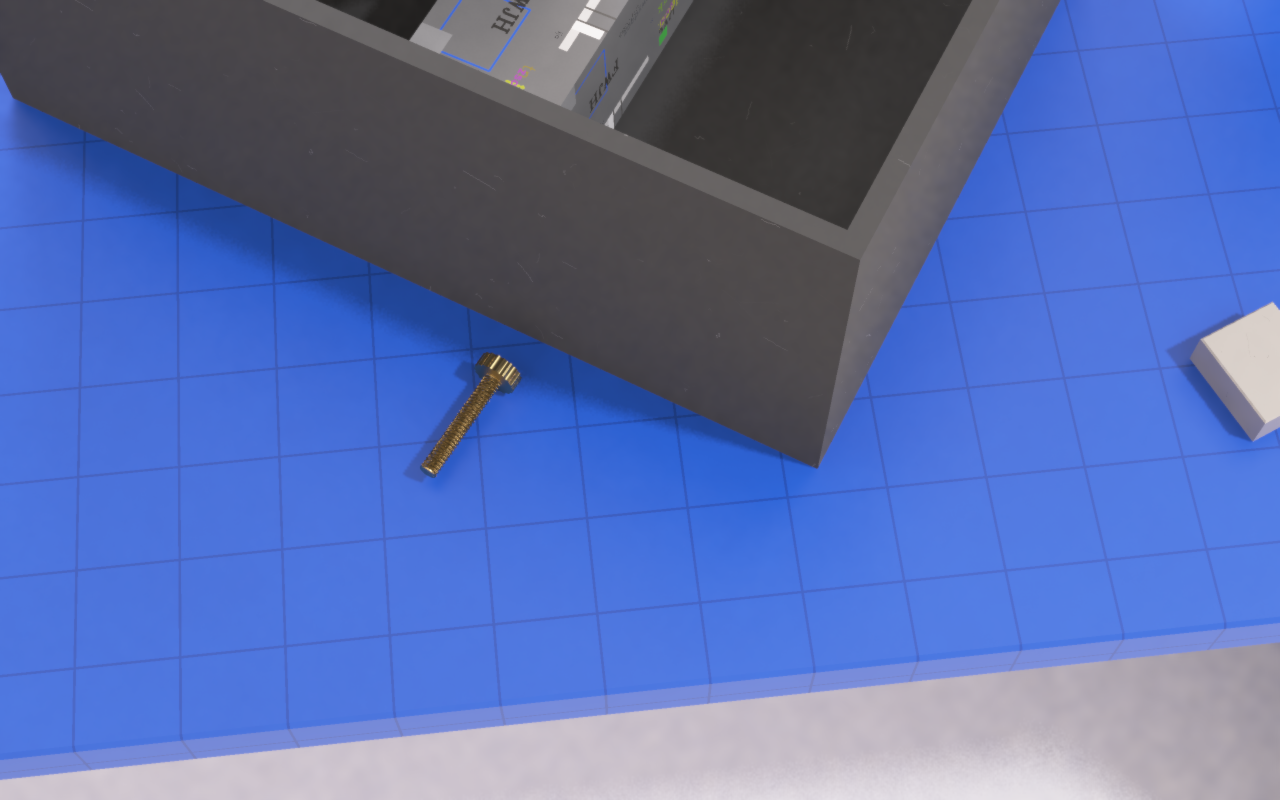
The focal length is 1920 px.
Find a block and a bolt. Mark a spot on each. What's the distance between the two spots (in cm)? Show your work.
Block: pixel (1246, 369), depth ≈ 78.6 cm
Bolt: pixel (490, 382), depth ≈ 79.0 cm
Difference in the image plane ≈ 31.0 cm
Depth difference = 79.0 − 78.6 = 0.4 cm
Straight-line distance = √(difference in the image plane² + depth difference²) = √(31.0² + 0.4²) = 31.0 cm
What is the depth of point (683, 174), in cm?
64.9
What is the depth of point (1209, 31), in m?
0.883
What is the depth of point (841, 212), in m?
0.837
